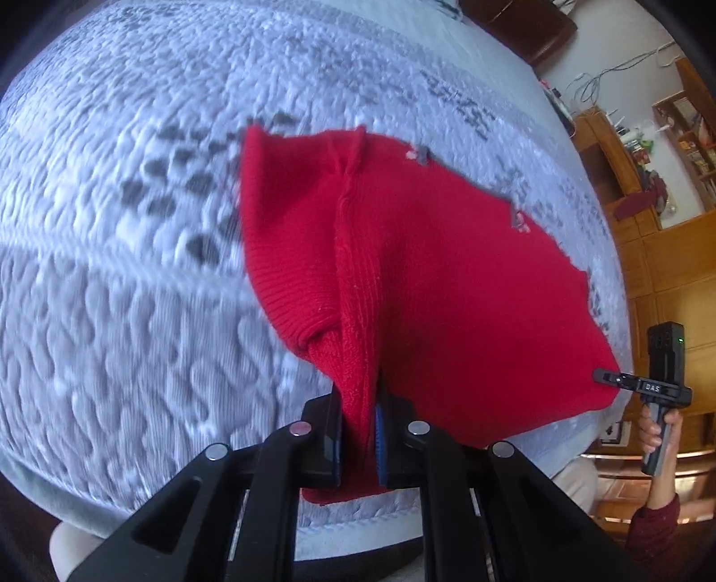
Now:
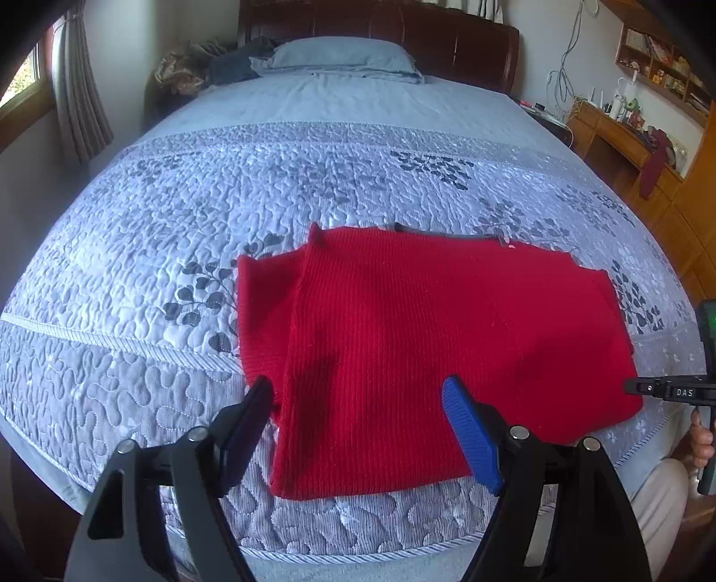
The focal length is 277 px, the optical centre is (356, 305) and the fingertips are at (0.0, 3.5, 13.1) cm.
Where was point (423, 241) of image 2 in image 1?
[453, 179]
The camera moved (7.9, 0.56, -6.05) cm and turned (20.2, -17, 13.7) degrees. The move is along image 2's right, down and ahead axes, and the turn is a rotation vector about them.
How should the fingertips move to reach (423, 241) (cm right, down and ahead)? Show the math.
Same point in image 1: (453, 179)
Lens distortion: large, but it has little effect on this depth
With the camera's turn undone = (453, 179) rotated by (-20.2, 17, -13.7) degrees = (517, 246)
Disparity in x = 517 − 423 = 94 px
Pixels from centre = 517 − 356 = 161 px
Depth = (focal length × move right − pixels from centre × move ahead) ÷ disparity = (277 × 7.9 − 161 × (-6.05)) ÷ 94 = (2188.3 − (-974.05)) ÷ 94 = 3162.35 ÷ 94 = 33.6 cm
Right of the camera ≈ 8.4 cm
Down from the camera ≈ -8.0 cm
From the fingertips = (right, down, depth) − fingertips = (8.4, -8.0, 33.6) − (0.0, 3.5, 13.1) = (8.4, -11.5, 20.5) cm
Between the fingers? no
